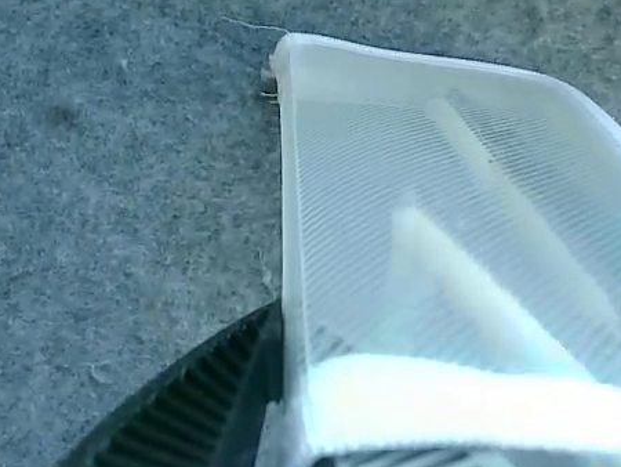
What is the depth value of the spot at pixel [182, 274], in cm? Round it. Answer in JSON.
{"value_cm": 27}
How far would I have to move to get from the spot at pixel [210, 332] to the spot at pixel [50, 90] in a straight line, in cm? Round it. Answer in JSON.
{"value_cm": 13}
How far is the spot at pixel [210, 332] from where the picture was taken, in cm? Round it. Answer in JSON.
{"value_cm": 26}
